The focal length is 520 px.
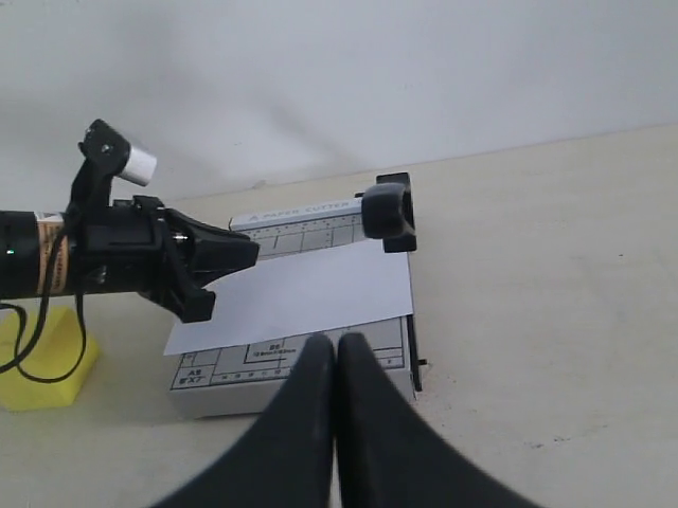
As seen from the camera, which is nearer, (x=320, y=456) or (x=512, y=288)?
(x=320, y=456)

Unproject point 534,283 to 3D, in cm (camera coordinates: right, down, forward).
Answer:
(16.9, 4.5, 45.0)

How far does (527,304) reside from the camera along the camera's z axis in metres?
0.432

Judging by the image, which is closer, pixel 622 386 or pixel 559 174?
pixel 622 386

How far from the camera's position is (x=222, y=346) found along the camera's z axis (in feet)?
1.354

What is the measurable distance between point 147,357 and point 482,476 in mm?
463

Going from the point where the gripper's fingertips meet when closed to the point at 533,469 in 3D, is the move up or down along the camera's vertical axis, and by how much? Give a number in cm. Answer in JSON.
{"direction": "down", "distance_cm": 11.3}

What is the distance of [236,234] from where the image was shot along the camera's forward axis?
411 mm

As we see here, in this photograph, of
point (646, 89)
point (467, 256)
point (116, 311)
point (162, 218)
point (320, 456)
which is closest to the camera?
point (320, 456)

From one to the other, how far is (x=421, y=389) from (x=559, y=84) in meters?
0.409

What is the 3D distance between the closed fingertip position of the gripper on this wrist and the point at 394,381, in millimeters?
252

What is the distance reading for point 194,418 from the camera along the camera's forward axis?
16.03 inches

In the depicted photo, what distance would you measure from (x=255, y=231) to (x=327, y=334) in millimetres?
187

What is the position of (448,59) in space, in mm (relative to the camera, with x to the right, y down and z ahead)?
(126, -193, 591)

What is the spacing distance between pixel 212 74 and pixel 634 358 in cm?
51.4

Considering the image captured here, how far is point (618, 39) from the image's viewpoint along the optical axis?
0.568m

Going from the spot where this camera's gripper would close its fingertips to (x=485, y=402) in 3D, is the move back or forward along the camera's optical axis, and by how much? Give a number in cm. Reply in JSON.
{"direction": "forward", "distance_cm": 24.4}

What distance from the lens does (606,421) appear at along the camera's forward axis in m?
0.334

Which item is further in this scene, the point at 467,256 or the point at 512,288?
the point at 467,256

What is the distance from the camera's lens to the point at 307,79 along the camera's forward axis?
2.019 ft

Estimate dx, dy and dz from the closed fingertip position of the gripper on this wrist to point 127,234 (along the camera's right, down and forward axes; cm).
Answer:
(-14.3, -2.9, 24.0)

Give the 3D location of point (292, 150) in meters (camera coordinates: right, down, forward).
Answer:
(-0.057, -0.104, 0.676)

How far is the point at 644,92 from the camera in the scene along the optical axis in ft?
1.971

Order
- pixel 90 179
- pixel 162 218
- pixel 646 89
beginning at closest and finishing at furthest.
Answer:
pixel 90 179 < pixel 162 218 < pixel 646 89

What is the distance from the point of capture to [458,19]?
0.564 m

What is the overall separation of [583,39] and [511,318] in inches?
13.31

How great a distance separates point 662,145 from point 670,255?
0.664 feet
